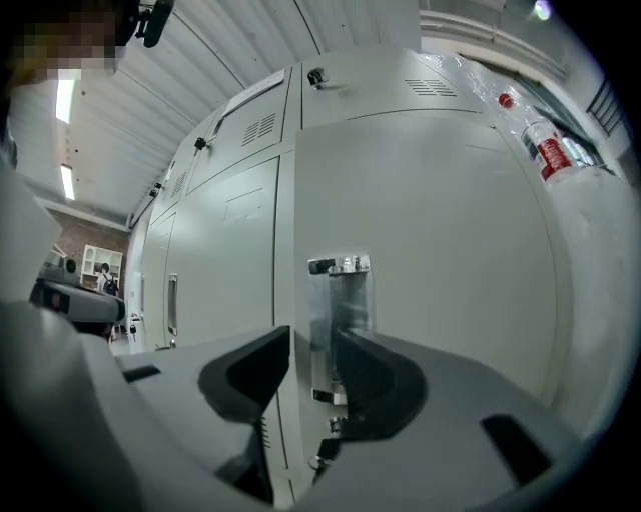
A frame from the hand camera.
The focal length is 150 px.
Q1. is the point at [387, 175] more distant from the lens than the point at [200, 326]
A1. No

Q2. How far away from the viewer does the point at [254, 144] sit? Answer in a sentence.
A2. The depth of the point at [254, 144] is 20.4 centimeters.

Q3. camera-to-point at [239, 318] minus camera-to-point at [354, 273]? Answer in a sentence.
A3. Compared with the point at [354, 273], the point at [239, 318] is farther from the lens by 4.3 centimeters.

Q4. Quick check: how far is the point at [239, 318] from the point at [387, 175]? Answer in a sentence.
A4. Measured point to point, the point at [239, 318] and the point at [387, 175] are 19.9 centimeters apart.

